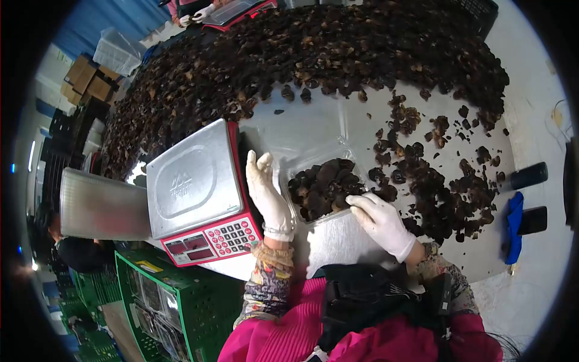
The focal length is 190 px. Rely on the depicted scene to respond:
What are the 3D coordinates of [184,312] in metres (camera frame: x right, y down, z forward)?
(-0.276, 0.322, 0.316)

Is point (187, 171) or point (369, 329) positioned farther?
point (187, 171)

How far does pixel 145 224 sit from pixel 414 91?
1036 mm

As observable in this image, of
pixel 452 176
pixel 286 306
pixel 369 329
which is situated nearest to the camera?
pixel 369 329

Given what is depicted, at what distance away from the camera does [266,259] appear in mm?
306

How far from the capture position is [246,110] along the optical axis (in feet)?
1.586

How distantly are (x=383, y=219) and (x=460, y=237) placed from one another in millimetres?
295

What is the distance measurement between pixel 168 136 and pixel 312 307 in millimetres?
627

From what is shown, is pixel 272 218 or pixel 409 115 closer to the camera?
pixel 272 218

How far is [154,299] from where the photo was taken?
38.5 cm

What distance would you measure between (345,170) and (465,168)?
359 mm

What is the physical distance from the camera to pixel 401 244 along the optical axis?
261 millimetres

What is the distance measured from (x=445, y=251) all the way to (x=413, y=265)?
0.612ft

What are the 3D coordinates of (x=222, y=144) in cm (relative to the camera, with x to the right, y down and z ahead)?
(-15.7, -8.5, 37.1)

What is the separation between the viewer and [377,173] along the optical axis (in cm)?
39.0

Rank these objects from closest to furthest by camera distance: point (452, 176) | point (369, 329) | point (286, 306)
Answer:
point (369, 329)
point (286, 306)
point (452, 176)

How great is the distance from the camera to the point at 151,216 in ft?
1.235

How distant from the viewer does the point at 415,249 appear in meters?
0.259

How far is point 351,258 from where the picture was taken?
379mm

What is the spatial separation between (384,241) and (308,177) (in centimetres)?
19.5

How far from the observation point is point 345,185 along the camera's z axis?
0.385 metres

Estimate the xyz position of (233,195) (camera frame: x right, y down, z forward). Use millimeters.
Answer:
(-117, 23, 340)

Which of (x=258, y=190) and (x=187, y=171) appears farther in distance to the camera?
(x=187, y=171)
